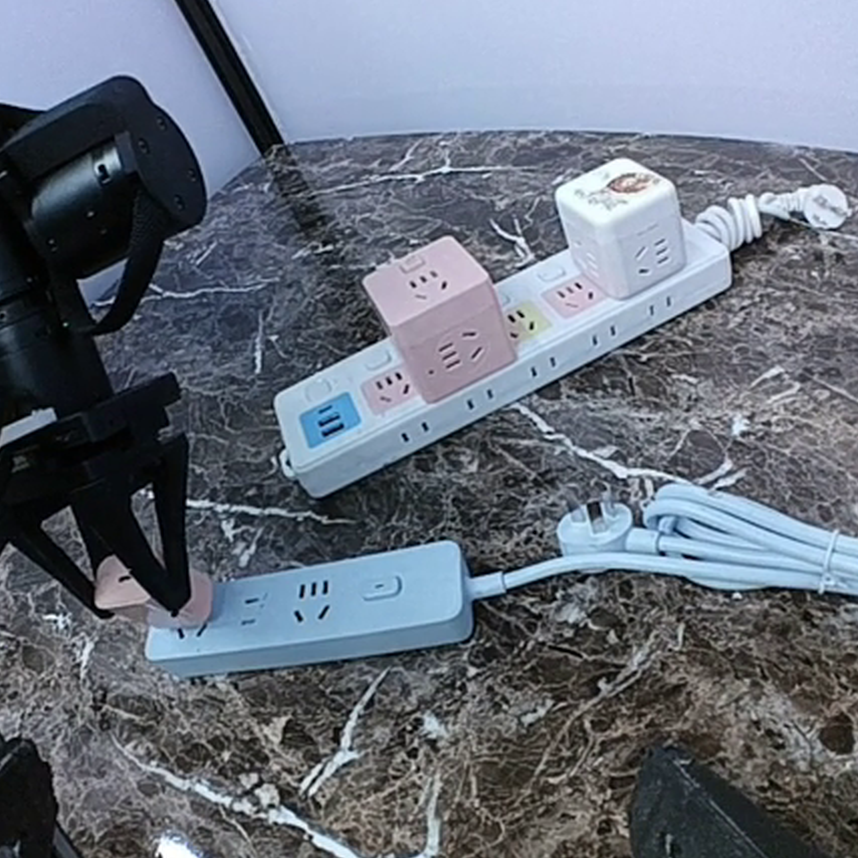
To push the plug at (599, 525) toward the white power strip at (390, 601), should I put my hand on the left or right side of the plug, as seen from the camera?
Right.
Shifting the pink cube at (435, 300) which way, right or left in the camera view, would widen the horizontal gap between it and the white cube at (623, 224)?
Left.
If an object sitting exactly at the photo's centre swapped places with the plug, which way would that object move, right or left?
Right.
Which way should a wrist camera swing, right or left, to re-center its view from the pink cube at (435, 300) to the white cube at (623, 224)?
Right.
